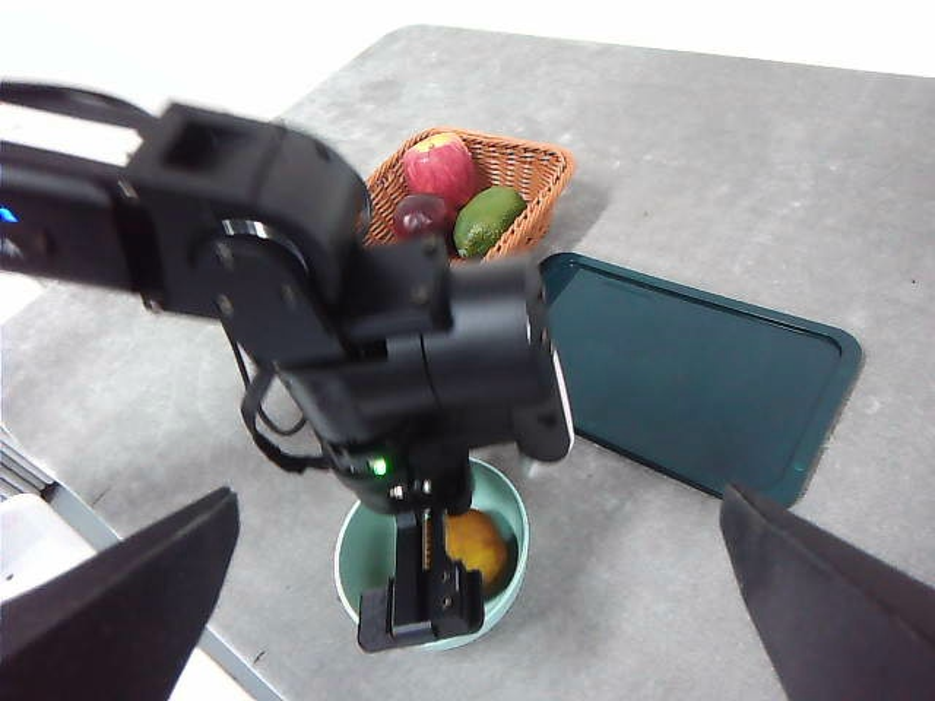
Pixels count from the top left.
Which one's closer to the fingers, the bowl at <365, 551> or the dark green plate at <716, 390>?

bowl

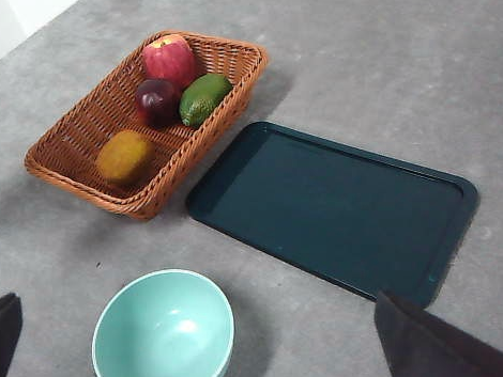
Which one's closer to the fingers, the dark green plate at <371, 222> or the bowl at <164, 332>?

bowl

